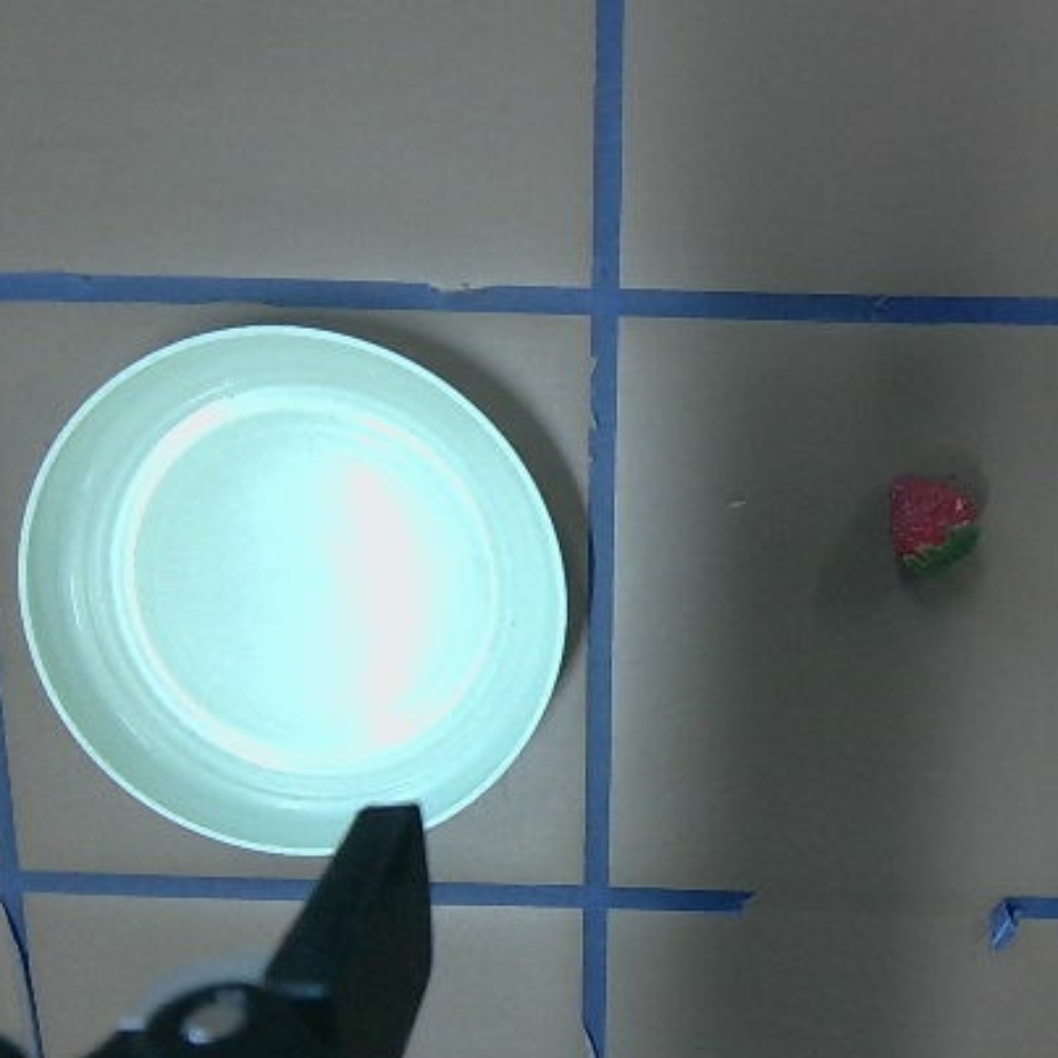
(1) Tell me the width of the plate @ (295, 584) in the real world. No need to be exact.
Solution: 20 cm
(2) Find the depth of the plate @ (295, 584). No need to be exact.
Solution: 46 cm
